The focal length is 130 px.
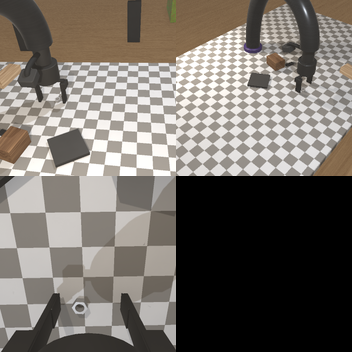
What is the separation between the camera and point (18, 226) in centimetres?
13.7

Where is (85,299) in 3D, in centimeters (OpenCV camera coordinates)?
(-0.3, 4.3, 16.0)

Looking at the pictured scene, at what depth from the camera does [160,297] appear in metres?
0.16

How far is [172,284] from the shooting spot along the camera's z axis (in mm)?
151

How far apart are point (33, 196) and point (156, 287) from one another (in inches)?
6.42

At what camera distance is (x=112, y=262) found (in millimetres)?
145

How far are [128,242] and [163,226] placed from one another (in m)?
0.04

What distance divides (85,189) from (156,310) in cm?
16.1

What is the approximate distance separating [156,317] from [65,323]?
118 mm

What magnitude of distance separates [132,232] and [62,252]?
0.08 m

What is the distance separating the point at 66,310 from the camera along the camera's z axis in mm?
165

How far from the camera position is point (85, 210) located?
0.13m

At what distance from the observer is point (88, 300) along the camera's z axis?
0.527ft

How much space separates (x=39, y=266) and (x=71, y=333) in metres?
0.10

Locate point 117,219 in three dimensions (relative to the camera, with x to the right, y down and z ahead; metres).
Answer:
(0.029, -0.045, 0.132)

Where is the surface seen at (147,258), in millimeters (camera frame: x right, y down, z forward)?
(66, -6, 143)

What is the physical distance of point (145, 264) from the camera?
5.71 inches

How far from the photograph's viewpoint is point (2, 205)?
5.16 inches
